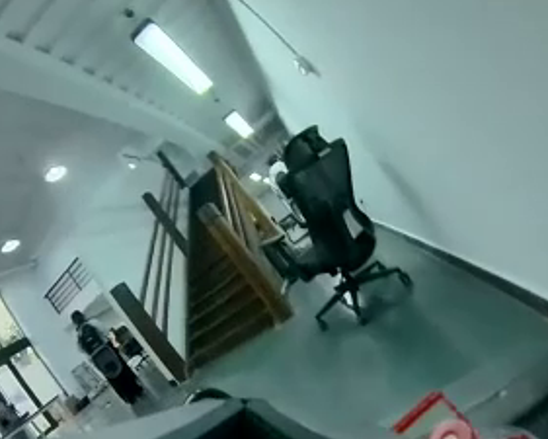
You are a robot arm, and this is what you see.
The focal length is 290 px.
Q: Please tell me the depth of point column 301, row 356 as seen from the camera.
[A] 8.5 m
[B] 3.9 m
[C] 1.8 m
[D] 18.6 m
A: [C]
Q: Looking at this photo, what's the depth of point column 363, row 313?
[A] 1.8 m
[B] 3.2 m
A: [A]
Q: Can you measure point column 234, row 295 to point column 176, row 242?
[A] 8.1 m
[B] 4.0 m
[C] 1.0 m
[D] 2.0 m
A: [D]
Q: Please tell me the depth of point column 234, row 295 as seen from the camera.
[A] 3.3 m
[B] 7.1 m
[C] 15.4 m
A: [A]
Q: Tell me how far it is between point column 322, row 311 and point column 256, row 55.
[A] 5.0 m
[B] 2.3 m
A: [B]
